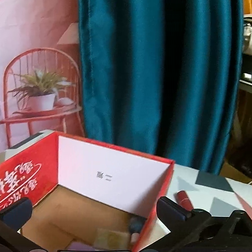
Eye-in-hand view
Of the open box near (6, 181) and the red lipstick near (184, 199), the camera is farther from the red lipstick.
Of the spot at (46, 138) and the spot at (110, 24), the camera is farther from the spot at (110, 24).
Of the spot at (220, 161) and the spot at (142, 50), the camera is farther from the spot at (220, 161).
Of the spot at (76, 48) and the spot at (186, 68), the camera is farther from the spot at (76, 48).
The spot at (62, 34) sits 0.927 m from the camera.
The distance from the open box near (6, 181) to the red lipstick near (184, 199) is 0.345 m.
